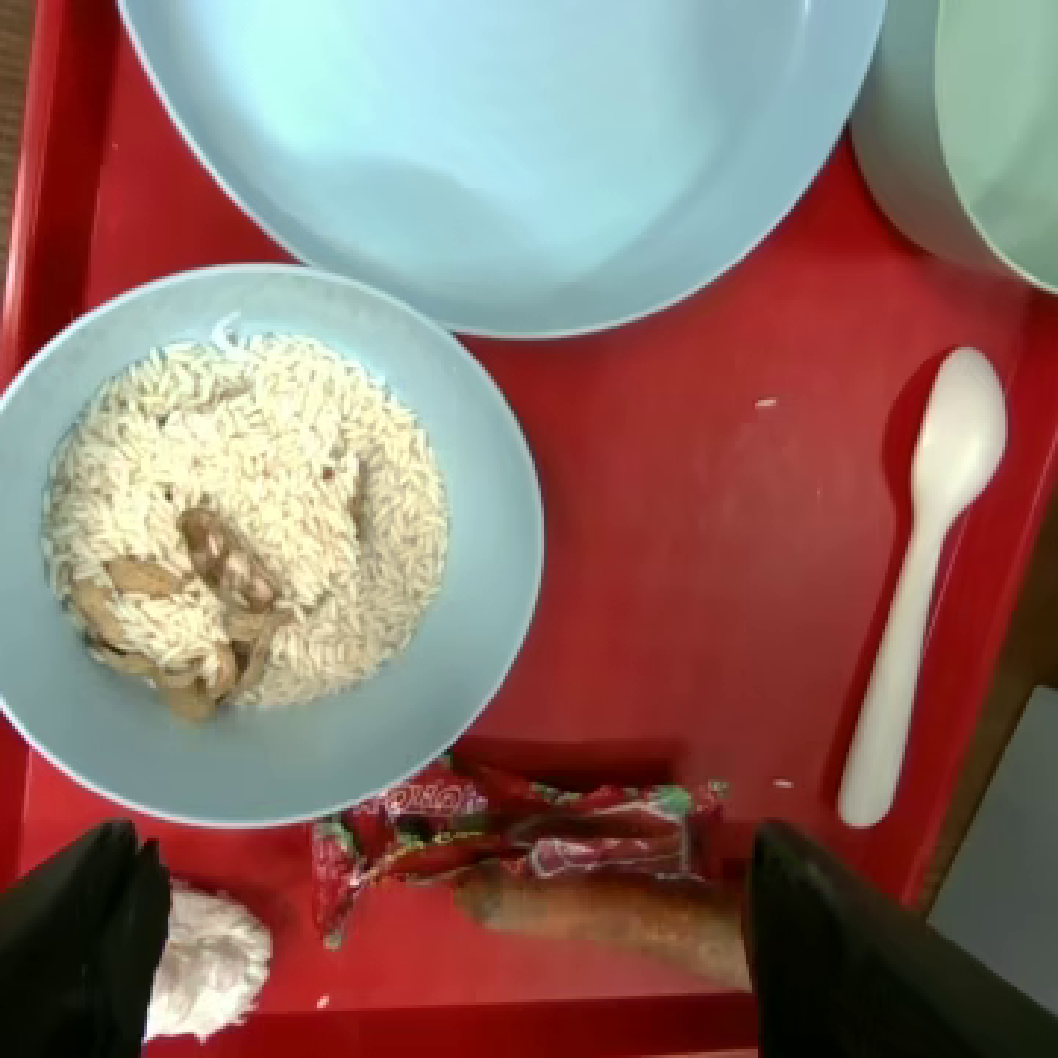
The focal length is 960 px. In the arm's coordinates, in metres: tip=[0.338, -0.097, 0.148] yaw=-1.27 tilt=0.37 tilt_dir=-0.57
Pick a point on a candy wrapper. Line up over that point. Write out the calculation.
Candy wrapper: pixel (462, 818)
Going straight down, the gripper lands at: (284, 553)
Offset right in the picture ≈ 0.050 m
Offset up in the picture ≈ -0.083 m
Picture right, in the arm's axes = (cos(yaw), sin(yaw)) = (cos(-1.27), sin(-1.27)) = (0.296, -0.955)
Picture up, in the arm's axes = (-sin(yaw), cos(yaw)) = (0.955, 0.296)
Move = offset right × picture right + offset up × picture up = 0.050 × (0.296, -0.955) + (-0.083) × (0.955, 0.296) = (-0.064, -0.072) m
Goal = tip + move = (0.338, -0.097) + (-0.064, -0.072) = (0.274, -0.169) m
Length of the move = √((-0.064)² + (-0.072)²) = 0.096 m
Lined up to begin with (within 0.02 m)? 0.096 ≥ 0.02, so no
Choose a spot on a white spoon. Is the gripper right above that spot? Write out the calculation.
White spoon: pixel (965, 415)
Going straight down, the gripper lands at: (284, 553)
Offset right in the picture ≈ 0.208 m
Offset up in the picture ≈ 0.027 m
Picture right, in the arm's axes = (cos(yaw), sin(yaw)) = (cos(-1.27), sin(-1.27)) = (0.296, -0.955)
Picture up, in the arm's axes = (-sin(yaw), cos(yaw)) = (0.955, 0.296)
Move = offset right × picture right + offset up × picture up = 0.208 × (0.296, -0.955) + 0.027 × (0.955, 0.296) = (0.087, -0.191) m
Goal = tip + move = (0.338, -0.097) + (0.087, -0.191) = (0.425, -0.288) m
Length of the move = √(0.087² + (-0.191)²) = 0.210 m
Lined up (within 0.02 m)? 0.210 ≥ 0.02, so no
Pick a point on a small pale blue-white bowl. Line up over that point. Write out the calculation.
Small pale blue-white bowl: pixel (271, 765)
Going straight down, the gripper lands at: (284, 553)
Offset right in the picture ≈ -0.006 m
Offset up in the picture ≈ -0.049 m
Picture right, in the arm's axes = (cos(yaw), sin(yaw)) = (cos(-1.27), sin(-1.27)) = (0.296, -0.955)
Picture up, in the arm's axes = (-sin(yaw), cos(yaw)) = (0.955, 0.296)
Move = offset right × picture right + offset up × picture up = -0.006 × (0.296, -0.955) + (-0.049) × (0.955, 0.296) = (-0.049, -0.009) m
Goal = tip + move = (0.338, -0.097) + (-0.049, -0.009) = (0.289, -0.106) m
Length of the move = √((-0.049)² + (-0.009)²) = 0.050 m
Lined up to begin with (within 0.02 m)? 0.050 ≥ 0.02, so no
